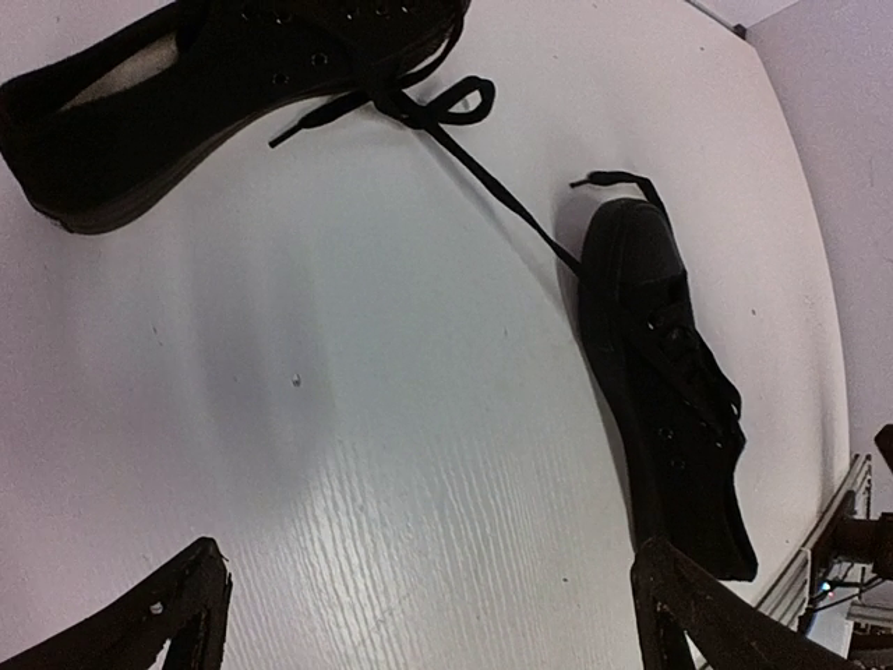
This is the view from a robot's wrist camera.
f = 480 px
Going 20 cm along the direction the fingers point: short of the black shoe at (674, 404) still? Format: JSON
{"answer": false}
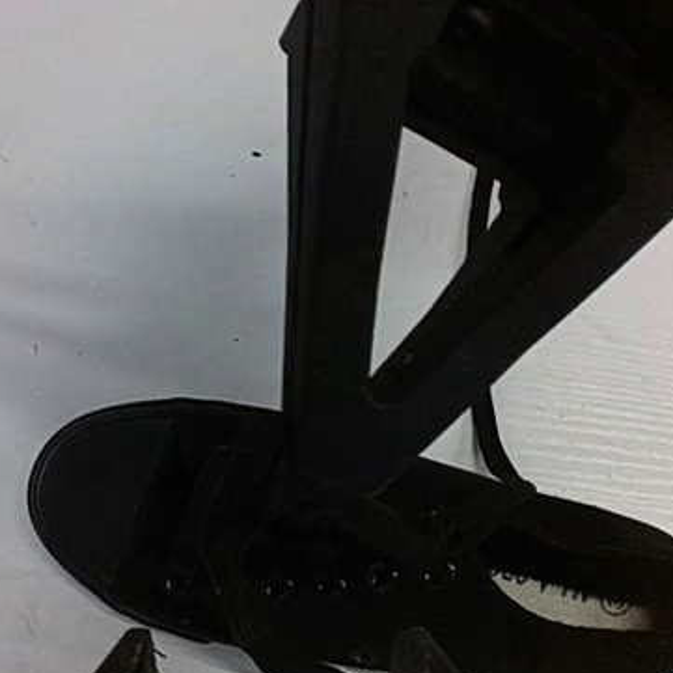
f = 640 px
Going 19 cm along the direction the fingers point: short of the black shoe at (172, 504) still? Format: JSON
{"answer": false}
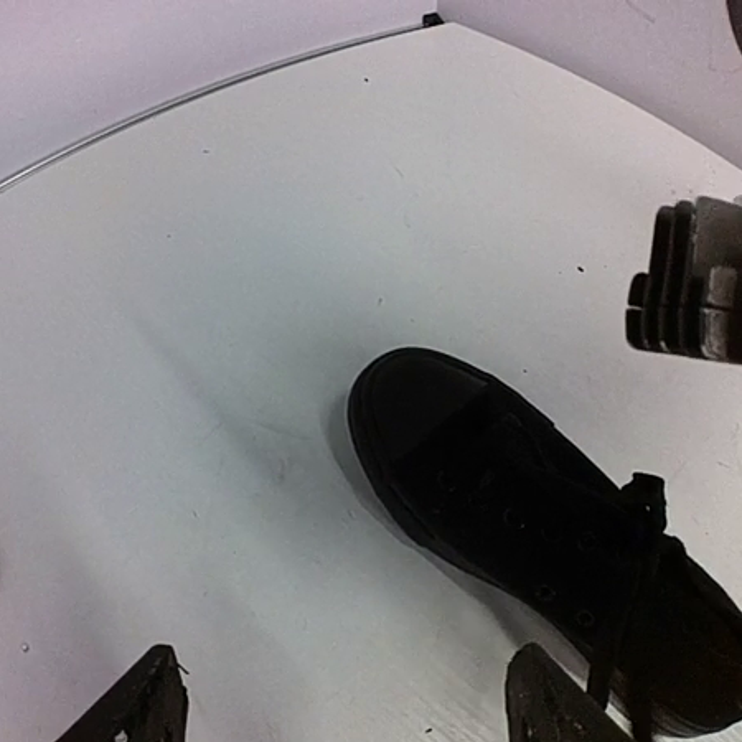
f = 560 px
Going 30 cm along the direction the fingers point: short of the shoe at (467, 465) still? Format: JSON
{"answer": false}
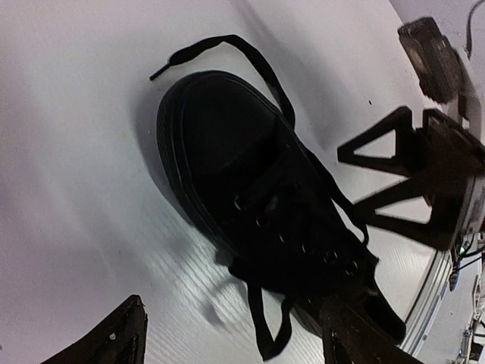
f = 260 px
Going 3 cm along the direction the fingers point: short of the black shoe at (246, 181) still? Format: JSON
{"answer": true}
